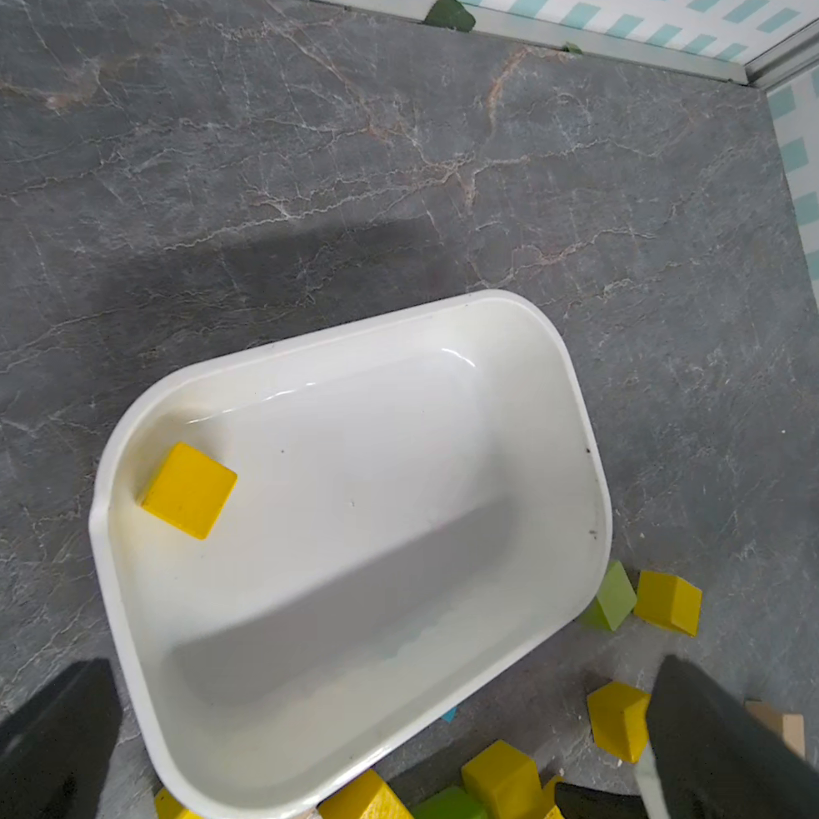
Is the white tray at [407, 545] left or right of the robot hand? right
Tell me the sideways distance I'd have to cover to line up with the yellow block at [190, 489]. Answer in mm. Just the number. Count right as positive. -80
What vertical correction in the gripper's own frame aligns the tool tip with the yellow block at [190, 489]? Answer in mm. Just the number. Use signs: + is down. 58
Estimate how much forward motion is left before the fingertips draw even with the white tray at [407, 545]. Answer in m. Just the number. 0.178
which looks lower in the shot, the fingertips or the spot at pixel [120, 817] the spot at pixel [120, 817]
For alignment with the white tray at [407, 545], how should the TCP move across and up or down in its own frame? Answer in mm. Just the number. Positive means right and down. 17, 131
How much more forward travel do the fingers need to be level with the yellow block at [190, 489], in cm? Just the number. 13.0
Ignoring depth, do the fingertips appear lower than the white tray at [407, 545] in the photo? yes
